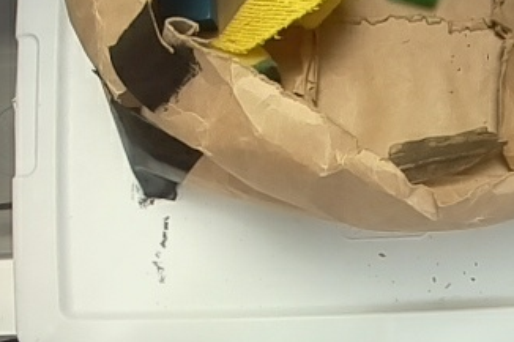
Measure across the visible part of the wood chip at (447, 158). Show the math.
Actual size ≈ 2.3 cm
Endpoints: (443, 135), (451, 176)
Apparent size = sqrt((451 - 443)^2 + (176 - 135)^2) = 42 px
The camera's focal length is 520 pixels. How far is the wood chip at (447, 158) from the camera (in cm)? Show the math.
Distance from the camera = focal length * actual size / apparent size = 520 * 2.3 / 42 = 28.5 cm
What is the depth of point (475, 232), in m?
0.293
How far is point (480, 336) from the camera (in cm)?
29.0
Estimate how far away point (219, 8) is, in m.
0.300
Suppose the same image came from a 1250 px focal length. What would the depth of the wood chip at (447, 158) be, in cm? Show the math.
Distance from the camera = focal length * actual size / apparent size = 1250 * 2.3 / 42 = 68.5 cm
